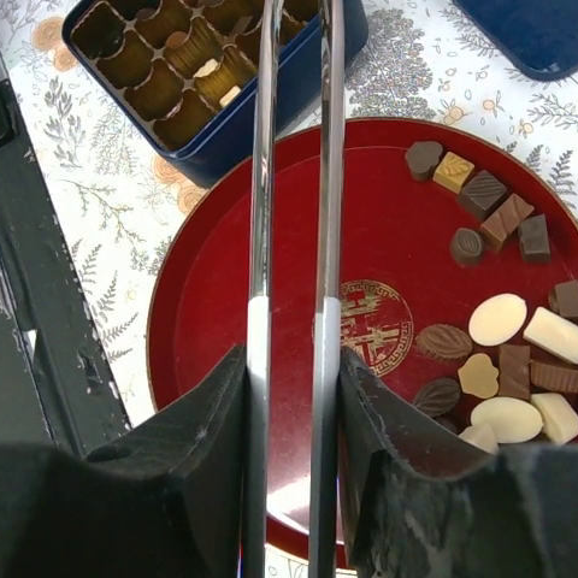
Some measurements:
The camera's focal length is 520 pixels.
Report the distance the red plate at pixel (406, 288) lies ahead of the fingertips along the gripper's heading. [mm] 153
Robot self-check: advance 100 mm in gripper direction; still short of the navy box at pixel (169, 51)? yes
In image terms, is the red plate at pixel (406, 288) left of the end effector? no
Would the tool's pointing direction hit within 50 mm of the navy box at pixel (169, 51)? no
